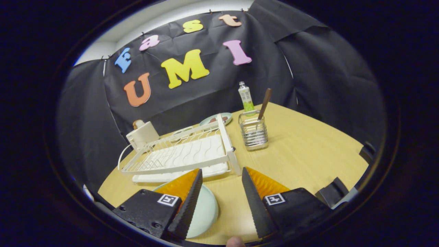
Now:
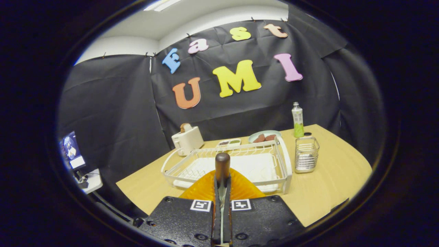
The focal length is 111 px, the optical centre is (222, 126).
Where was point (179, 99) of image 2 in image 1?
[130, 97]
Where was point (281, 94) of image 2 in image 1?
[229, 77]
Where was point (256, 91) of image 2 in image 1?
[204, 77]
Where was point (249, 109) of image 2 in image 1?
[197, 97]
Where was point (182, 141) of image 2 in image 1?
[136, 137]
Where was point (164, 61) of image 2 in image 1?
[116, 62]
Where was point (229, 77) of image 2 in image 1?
[177, 68]
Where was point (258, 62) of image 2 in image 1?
[207, 50]
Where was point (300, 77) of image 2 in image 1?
[249, 60]
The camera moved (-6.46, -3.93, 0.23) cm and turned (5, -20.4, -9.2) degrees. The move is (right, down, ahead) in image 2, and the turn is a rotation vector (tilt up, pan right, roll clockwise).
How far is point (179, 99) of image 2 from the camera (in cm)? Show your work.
Same point in image 1: (130, 97)
Lens distortion: too large to triangulate
Estimated depth ≈ 100.8 cm
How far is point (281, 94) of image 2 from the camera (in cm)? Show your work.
Same point in image 1: (229, 77)
Lens distortion: too large to triangulate
Estimated depth ≈ 72.4 cm
